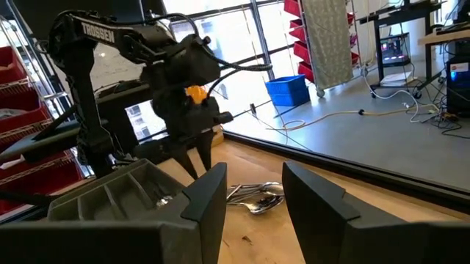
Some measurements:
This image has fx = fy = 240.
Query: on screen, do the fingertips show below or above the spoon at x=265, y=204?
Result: above
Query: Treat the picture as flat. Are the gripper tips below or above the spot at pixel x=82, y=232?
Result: above
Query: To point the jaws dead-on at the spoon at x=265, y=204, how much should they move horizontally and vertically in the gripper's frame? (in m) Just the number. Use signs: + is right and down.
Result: 0.039, 0.196
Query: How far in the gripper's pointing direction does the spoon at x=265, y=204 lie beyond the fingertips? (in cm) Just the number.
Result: 23.3
